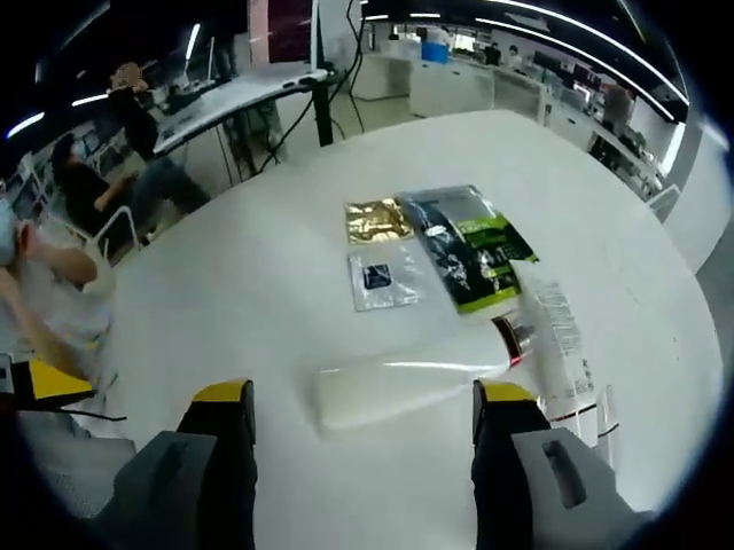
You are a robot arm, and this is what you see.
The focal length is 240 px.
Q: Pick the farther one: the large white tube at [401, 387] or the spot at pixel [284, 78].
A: The spot at pixel [284, 78].
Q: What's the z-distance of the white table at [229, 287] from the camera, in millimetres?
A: 210 millimetres.
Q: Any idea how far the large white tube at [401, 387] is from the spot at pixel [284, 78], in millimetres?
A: 394 millimetres.
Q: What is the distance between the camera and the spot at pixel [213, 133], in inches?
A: 42.9 inches.
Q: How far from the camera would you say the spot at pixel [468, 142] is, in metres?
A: 0.381 metres.
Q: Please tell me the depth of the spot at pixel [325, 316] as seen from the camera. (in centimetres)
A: 19.0 centimetres.
